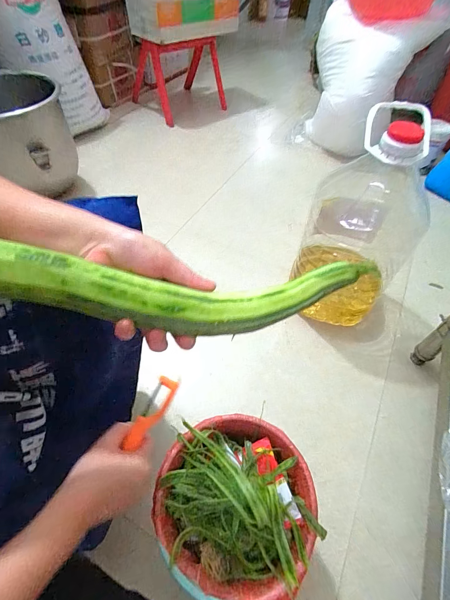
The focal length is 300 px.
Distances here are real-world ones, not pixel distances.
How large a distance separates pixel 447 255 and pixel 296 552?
1149mm

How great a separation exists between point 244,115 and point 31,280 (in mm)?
1874

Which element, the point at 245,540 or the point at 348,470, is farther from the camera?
the point at 348,470

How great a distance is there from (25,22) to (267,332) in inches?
59.56

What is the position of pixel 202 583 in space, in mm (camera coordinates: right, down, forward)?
(-28, 360, 386)

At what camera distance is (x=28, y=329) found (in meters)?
0.356

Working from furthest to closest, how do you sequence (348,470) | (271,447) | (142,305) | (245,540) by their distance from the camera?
(348,470)
(271,447)
(245,540)
(142,305)

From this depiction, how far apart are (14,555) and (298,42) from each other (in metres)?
2.666

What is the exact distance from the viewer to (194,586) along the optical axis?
1.223ft

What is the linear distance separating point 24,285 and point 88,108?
162.4cm

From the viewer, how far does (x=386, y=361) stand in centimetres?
84.7

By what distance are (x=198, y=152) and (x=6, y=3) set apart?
858mm

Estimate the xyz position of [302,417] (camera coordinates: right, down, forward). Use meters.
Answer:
(0.189, 0.287, 0.744)

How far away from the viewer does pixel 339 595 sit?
551mm

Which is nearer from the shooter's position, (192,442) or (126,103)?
(192,442)

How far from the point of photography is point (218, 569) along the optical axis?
418 mm

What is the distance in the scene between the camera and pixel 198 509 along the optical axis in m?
0.444

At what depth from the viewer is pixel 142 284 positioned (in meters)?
0.259

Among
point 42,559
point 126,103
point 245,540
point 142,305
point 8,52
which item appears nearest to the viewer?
point 142,305

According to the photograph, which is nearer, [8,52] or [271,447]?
[271,447]

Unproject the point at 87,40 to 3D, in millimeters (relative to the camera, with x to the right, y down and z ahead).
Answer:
(-704, -1329, 1558)

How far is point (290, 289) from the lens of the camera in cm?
29.9

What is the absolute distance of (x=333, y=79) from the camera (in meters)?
1.342
